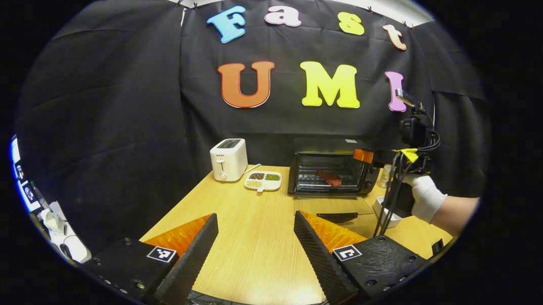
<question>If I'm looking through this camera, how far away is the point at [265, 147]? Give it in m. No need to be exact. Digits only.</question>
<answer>0.85</answer>
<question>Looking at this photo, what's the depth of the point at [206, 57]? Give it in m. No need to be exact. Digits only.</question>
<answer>0.69</answer>
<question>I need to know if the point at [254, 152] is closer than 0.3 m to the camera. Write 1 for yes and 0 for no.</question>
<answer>0</answer>
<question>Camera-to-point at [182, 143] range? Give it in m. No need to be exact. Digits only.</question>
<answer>0.79</answer>
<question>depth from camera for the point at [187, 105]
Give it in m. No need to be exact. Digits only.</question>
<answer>0.77</answer>
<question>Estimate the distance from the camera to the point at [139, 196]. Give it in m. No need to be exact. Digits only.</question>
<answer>0.58</answer>
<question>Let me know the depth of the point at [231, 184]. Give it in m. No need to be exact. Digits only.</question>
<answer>0.63</answer>
